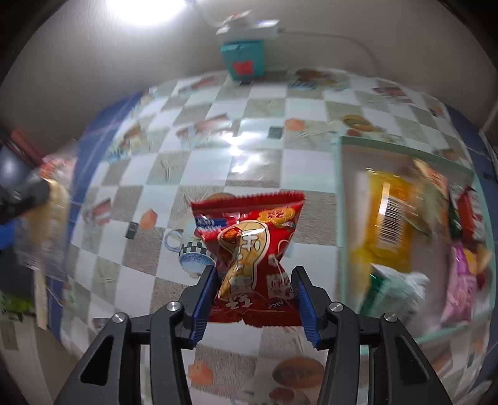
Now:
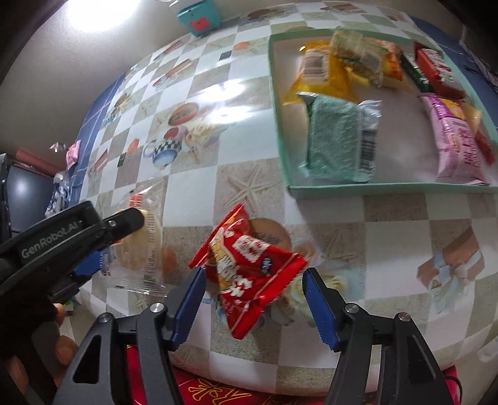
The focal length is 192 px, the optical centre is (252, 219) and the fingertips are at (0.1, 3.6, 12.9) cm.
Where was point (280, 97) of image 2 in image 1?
[350, 251]
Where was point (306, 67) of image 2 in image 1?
[383, 227]
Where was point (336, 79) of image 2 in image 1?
[404, 248]
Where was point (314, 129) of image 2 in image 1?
[376, 308]
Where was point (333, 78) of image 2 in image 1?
[402, 247]
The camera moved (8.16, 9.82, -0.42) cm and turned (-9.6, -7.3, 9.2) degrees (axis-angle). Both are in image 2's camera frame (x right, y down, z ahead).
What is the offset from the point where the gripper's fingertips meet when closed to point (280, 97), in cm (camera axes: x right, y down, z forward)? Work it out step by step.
Match in image 1: (350, 251)
Lens distortion: large, but it has little effect on this depth
With the camera's turn undone = (350, 251) rotated by (9.6, 7.3, -9.2) degrees = (384, 201)
Parallax in x = 384 - 280 = 104 px
Pixels from centre = 384 - 252 = 132 px
Depth = (focal length · move right - pixels from centre · move ahead) / parallax = (192 · 8.16 - 132 · (-0.42)) / 104 = (1566.72 - (-55.44)) / 104 = 1622.16 / 104 = 15.6 cm
Right of the camera ≈ 2.7 cm
Down from the camera ≈ -11.6 cm
Offset = (right, down, depth) - fingertips = (2.7, -11.6, 15.6) - (0.1, 3.6, 12.9) = (2.6, -15.2, 2.7) cm
If I closed now, would that point be between the fingertips? no
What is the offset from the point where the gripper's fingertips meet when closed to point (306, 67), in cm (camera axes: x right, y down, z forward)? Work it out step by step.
Match in image 1: (383, 227)
Lens distortion: too large to triangulate
Depth by eye ≈ 12.4 cm
Right of the camera ≈ 4.8 cm
Down from the camera ≈ -13.3 cm
Offset = (right, down, depth) - fingertips = (4.8, -13.3, 12.4) - (0.1, 3.6, 12.9) = (4.7, -16.9, -0.5) cm
If I closed now, would that point be between the fingertips? no
